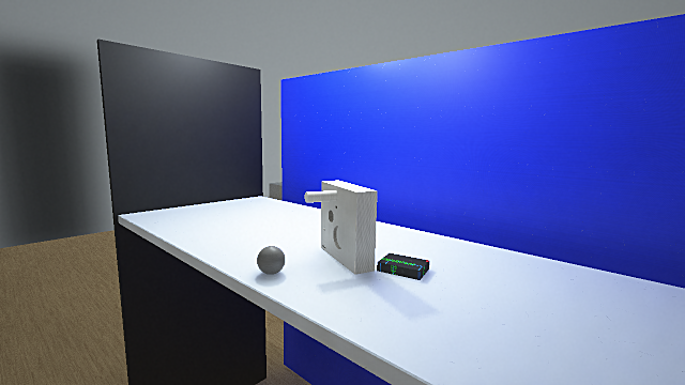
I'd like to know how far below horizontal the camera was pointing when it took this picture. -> 9 degrees
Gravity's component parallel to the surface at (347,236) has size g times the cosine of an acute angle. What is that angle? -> 2 degrees
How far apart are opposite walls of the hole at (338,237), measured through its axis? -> 0.05 m
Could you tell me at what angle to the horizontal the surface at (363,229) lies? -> 90 degrees
